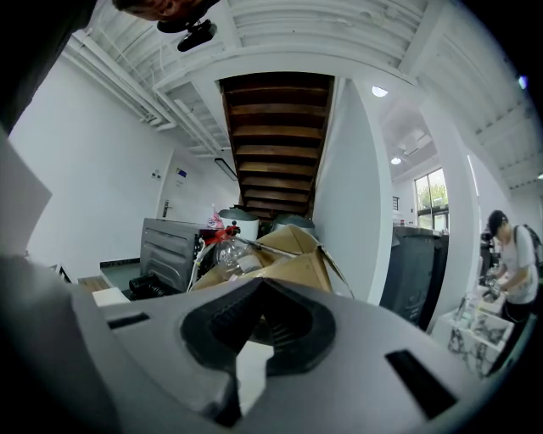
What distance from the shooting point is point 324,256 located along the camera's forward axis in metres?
0.371

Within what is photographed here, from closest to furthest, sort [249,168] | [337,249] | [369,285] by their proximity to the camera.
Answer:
[369,285], [337,249], [249,168]

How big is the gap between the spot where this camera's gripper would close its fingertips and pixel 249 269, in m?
0.644

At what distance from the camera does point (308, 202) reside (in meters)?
2.169

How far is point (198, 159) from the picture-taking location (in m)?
2.611

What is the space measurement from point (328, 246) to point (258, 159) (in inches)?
61.12

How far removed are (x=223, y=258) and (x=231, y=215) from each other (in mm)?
751

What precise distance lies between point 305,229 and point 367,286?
2.806ft

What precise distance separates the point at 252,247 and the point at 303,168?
152.7cm

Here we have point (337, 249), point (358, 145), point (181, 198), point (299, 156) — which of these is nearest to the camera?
point (358, 145)

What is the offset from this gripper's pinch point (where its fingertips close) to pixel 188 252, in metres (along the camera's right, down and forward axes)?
(-0.407, 0.140, 0.511)

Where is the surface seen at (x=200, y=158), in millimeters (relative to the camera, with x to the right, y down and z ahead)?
(-1526, -1374, 2670)

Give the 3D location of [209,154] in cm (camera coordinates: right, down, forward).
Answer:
(-120.2, -131.7, 244.4)

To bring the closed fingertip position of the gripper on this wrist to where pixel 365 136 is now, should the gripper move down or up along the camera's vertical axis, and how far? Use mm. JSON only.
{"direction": "up", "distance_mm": 642}

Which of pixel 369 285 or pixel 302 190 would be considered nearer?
pixel 369 285

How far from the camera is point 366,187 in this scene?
28.36 inches

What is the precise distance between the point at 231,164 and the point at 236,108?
5.810 feet

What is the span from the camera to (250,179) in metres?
2.121

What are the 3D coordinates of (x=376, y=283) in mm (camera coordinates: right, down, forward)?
(606, 369, 524)

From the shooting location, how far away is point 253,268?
2.332 feet

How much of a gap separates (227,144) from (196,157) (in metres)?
0.852

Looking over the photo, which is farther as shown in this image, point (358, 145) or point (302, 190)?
point (302, 190)

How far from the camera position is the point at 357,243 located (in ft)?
2.540

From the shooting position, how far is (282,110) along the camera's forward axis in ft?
4.042

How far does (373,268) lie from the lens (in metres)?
0.557

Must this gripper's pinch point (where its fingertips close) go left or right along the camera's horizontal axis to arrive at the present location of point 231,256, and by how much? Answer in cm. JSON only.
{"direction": "left", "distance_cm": 18.8}
